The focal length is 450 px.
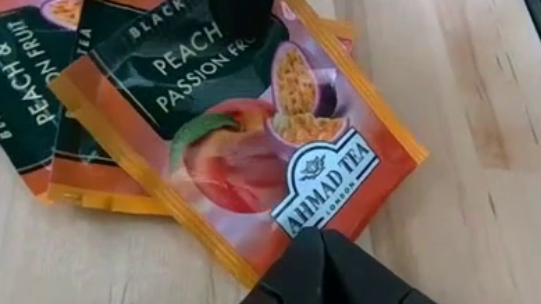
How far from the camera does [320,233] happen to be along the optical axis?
102mm

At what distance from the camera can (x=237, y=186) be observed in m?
0.118

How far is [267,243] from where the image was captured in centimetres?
11.6

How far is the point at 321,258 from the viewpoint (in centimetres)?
8.6

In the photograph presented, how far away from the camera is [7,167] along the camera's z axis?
0.412 feet

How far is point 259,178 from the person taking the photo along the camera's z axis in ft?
0.391

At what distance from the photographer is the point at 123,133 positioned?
11.5 centimetres

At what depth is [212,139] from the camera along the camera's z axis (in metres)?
0.119

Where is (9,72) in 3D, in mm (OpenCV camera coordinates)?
(-73, -22, 128)

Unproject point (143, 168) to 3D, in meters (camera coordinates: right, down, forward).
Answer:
(-0.032, 0.004, 0.115)

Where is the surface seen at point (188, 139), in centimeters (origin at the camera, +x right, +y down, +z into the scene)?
(-2.1, -0.3, 11.9)

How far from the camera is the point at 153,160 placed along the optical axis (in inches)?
4.58
